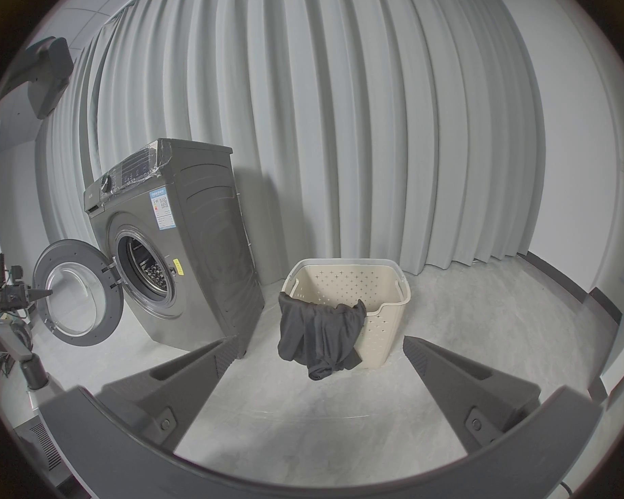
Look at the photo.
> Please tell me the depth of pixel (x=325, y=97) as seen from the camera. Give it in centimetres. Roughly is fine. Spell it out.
sixty-eight centimetres
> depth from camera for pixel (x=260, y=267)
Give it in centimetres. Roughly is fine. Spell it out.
one hundred eight centimetres
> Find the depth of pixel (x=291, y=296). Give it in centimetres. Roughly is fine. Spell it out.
sixty centimetres
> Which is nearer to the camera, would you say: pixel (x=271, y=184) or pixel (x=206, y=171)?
pixel (x=206, y=171)
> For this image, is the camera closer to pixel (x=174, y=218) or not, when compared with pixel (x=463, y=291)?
yes
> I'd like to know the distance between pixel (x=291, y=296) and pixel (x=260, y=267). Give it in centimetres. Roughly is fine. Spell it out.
fifty-five centimetres
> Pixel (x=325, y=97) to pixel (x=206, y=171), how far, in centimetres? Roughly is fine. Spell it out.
sixty-five centimetres
